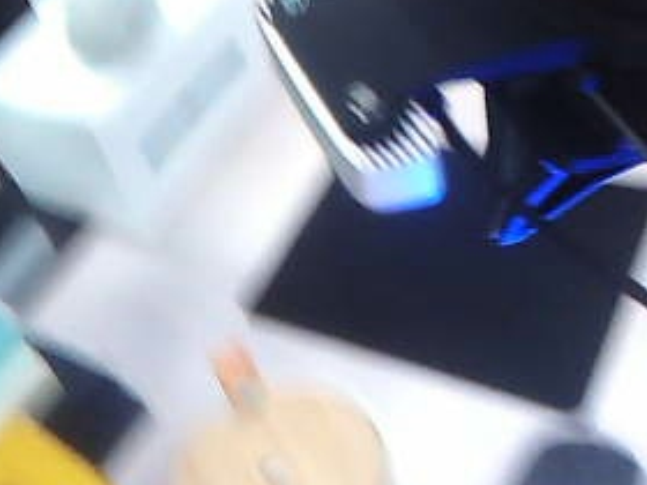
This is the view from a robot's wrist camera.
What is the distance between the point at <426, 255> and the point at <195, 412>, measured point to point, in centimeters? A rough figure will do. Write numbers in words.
Seventeen centimetres
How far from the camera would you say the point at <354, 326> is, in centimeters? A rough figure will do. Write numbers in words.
Sixty-four centimetres
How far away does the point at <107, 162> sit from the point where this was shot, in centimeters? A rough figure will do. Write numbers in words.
Sixty-six centimetres
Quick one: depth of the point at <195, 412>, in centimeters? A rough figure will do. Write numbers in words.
Sixty-two centimetres
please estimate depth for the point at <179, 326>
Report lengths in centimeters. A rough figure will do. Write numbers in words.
Sixty-seven centimetres
